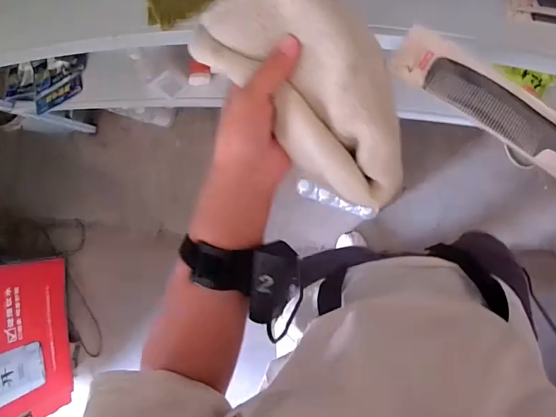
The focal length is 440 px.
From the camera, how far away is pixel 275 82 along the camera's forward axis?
1.097 feet

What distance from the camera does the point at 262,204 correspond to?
0.375 meters

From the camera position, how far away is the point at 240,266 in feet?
1.192

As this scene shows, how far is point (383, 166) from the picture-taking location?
1.056 feet

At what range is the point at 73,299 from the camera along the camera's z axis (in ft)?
5.167

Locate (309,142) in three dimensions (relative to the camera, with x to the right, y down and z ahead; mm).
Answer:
(24, -52, 343)

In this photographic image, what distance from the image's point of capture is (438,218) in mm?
1308

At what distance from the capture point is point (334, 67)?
0.303 m

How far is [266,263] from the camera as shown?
36.2cm

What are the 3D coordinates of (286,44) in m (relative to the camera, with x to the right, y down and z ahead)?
(0.001, -0.125, 0.319)

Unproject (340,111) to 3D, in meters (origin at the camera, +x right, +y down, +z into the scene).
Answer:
(0.045, -0.073, 0.319)

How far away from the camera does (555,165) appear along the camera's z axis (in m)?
0.326
